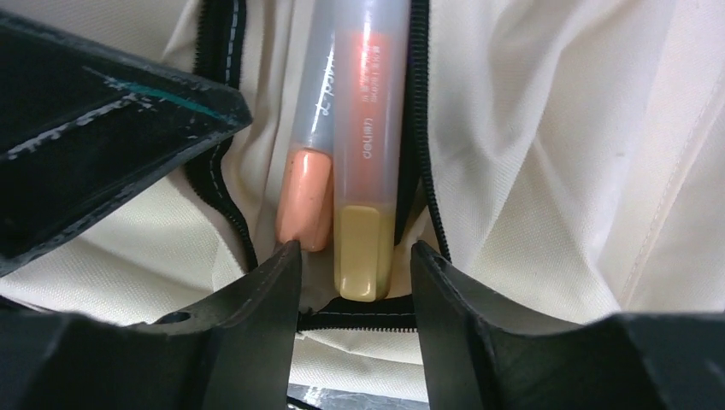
Operator: How far is point 394,147 from where the picture was taken?
Robot: 12.5 centimeters.
Operator: please estimate depth for point 211,224
Robot: 13.7 centimeters.
Operator: Estimate the camera's range to point 312,151.
Robot: 13.2 centimeters.
Operator: Camera-to-point 702,74 range?
Robot: 14.4 centimeters.
Operator: ok so point 144,207 and point 527,61, which one is further away from the camera in this shot
Robot: Point 144,207.
Operator: Judge whether point 541,307 lies more than 7 centimeters away from the camera.
Robot: Yes.
Operator: How far is point 394,147 from point 144,207?
Robot: 10.2 centimeters.
